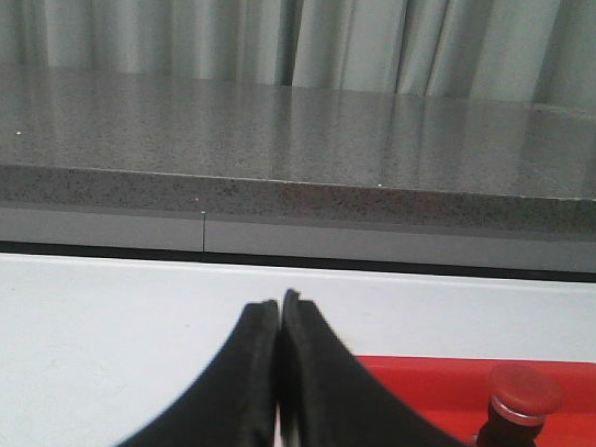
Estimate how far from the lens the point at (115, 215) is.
The distance from the camera to the point at (115, 215) is 0.553 metres.

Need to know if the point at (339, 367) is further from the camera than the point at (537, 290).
No.

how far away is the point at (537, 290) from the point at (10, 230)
Taking depth into account, the point at (10, 230) and the point at (537, 290) are 0.557 metres apart.

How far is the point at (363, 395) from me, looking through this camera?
The z-distance from the camera to the point at (363, 395) is 0.080 metres.

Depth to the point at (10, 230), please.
The camera sees the point at (10, 230) at a depth of 0.558 metres.

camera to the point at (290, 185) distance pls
The point at (290, 185) lies at roughly 0.543 metres from the camera.

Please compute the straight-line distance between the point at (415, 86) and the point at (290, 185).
The point at (415, 86) and the point at (290, 185) sit about 0.693 metres from each other.

